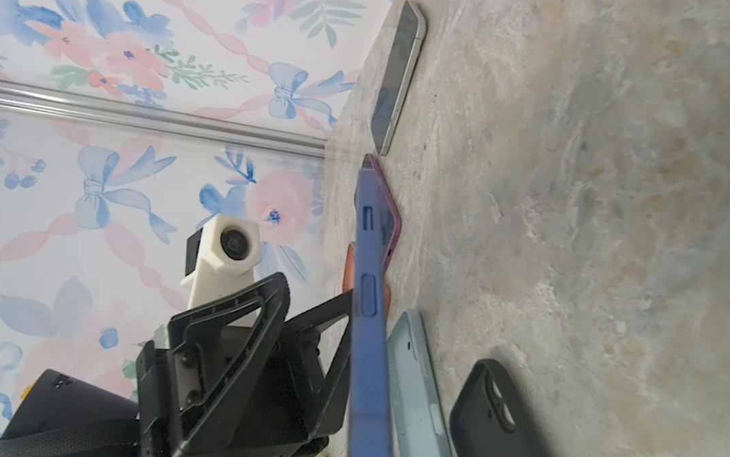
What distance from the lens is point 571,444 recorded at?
0.734ft

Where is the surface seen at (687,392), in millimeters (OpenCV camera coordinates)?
(125, 60, 172)

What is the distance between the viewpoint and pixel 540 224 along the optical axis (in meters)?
0.266

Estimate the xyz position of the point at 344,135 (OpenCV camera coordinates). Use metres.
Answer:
(-0.036, -0.139, 0.754)

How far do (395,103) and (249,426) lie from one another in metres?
0.373

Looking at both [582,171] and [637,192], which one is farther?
[582,171]

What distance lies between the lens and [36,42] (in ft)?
2.255

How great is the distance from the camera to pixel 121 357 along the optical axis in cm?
69.6

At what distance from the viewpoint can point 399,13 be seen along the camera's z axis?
1.841ft

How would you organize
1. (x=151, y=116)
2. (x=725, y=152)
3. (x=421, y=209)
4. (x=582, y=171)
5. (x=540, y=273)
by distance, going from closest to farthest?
(x=725, y=152) < (x=582, y=171) < (x=540, y=273) < (x=421, y=209) < (x=151, y=116)

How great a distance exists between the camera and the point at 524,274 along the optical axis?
27.4 cm

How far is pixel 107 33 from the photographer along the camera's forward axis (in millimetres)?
671

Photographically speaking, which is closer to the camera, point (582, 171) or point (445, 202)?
point (582, 171)

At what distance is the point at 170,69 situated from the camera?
738 mm

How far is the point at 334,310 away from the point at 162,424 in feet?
0.311

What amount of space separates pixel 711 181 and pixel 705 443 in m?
0.092

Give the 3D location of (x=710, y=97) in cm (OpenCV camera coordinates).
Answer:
(13.5, -4.8, 18.0)

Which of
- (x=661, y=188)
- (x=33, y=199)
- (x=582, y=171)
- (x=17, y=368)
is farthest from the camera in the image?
(x=33, y=199)

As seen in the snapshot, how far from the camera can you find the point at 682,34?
19.5cm

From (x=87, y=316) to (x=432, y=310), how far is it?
0.580 m

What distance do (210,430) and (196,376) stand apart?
0.090ft

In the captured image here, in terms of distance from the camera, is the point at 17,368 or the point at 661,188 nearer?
the point at 661,188
